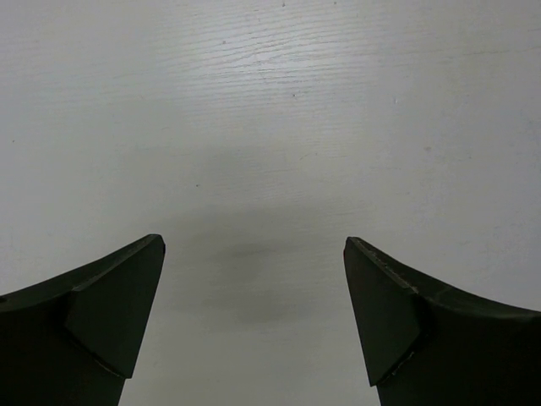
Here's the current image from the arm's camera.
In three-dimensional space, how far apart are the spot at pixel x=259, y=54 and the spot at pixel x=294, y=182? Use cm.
11.2cm.
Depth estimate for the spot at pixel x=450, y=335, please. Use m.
0.064m.
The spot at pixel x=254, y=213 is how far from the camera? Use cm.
30.5cm.
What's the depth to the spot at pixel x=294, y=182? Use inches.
11.8in.
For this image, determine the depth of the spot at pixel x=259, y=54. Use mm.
275mm.
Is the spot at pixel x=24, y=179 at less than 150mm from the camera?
No.
